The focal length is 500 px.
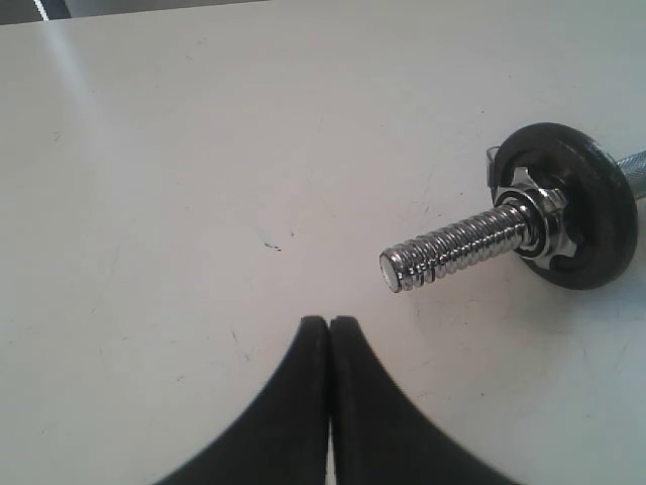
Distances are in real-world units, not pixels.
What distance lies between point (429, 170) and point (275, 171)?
4.61 inches

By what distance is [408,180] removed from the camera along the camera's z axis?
0.363 m

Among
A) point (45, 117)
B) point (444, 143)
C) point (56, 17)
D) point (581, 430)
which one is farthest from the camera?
point (56, 17)

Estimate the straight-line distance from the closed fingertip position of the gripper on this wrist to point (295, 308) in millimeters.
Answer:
166

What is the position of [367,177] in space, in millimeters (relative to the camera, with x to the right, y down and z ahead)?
(35, -32, 370)

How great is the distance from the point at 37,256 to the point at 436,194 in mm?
272

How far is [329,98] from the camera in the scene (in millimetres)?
460

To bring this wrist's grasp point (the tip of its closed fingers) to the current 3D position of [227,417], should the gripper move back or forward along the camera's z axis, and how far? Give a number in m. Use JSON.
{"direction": "forward", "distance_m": 0.120}

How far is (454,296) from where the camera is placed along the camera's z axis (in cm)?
28.3

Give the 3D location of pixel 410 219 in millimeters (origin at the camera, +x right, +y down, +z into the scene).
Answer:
(60, 0, 332)

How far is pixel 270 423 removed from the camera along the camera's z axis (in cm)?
7.3

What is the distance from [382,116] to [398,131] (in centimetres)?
2.9

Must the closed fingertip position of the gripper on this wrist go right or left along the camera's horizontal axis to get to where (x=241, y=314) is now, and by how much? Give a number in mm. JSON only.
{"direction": "left", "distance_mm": 47}

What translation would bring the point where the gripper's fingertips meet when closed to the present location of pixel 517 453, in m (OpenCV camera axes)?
(0.083, 0.069, 0.098)

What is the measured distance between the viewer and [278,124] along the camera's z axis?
0.434 meters

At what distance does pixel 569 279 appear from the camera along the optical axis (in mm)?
264

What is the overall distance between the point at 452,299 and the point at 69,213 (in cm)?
27.4

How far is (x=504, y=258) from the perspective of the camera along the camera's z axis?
301 mm

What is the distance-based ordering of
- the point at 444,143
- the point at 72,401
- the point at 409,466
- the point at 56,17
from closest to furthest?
the point at 409,466 → the point at 72,401 → the point at 444,143 → the point at 56,17

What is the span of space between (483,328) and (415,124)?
0.205m

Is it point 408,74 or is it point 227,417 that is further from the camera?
point 408,74

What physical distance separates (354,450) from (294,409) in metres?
0.014

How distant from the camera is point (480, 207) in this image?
1.101ft

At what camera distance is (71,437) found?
23.8cm

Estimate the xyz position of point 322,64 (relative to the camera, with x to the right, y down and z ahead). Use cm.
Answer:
(0.1, -16.1, 51.4)

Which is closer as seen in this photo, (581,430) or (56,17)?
(581,430)
